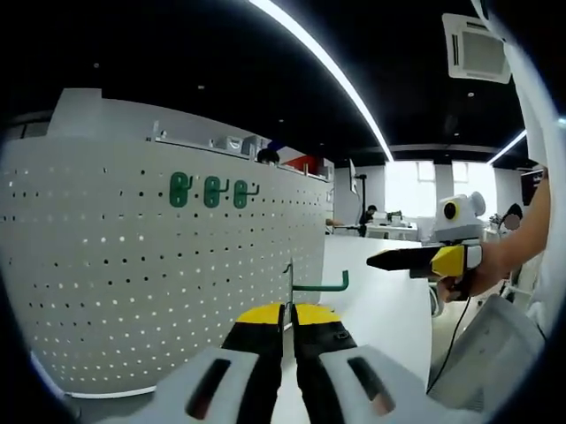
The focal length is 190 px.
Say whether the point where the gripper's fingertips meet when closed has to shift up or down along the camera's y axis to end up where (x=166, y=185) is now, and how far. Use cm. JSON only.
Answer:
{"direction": "up", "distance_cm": 8.8}

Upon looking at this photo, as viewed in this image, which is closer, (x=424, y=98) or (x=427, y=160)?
(x=424, y=98)

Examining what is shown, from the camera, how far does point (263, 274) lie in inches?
13.36

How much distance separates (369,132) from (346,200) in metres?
2.194

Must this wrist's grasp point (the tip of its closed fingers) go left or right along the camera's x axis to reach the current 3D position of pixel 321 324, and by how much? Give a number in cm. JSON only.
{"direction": "right", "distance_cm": 1.9}

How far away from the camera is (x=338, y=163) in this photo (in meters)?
5.467

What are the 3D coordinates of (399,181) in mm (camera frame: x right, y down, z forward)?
(3407, -1019, 4787)

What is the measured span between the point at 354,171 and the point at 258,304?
7.267ft

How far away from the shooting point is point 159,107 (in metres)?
1.964

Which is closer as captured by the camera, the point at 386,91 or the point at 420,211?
the point at 386,91

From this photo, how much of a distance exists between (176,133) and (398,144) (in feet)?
16.754

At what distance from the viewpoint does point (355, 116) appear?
307.4 centimetres

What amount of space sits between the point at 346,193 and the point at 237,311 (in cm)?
546.1

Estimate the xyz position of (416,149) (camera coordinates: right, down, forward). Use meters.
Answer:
(3.720, -1.874, 4.126)

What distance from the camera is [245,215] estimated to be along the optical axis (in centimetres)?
30.0

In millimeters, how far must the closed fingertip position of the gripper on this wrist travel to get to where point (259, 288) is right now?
228

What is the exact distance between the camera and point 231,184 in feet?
0.900

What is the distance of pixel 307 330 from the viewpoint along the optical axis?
0.070 m

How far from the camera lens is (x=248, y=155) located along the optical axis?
2.645m

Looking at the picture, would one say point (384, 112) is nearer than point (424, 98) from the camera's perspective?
No

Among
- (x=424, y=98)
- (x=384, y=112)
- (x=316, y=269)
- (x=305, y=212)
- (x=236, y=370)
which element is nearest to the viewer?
(x=236, y=370)

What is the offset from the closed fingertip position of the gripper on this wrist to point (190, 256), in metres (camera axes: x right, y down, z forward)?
(-0.125, 0.005, 0.102)

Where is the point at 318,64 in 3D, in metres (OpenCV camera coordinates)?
(0.439, -1.973, 1.832)

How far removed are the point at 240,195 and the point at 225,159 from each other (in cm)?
6.2

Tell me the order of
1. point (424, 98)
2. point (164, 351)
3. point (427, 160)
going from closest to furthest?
point (164, 351) → point (424, 98) → point (427, 160)

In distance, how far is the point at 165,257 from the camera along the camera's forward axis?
0.198m

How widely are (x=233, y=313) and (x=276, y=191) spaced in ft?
0.780
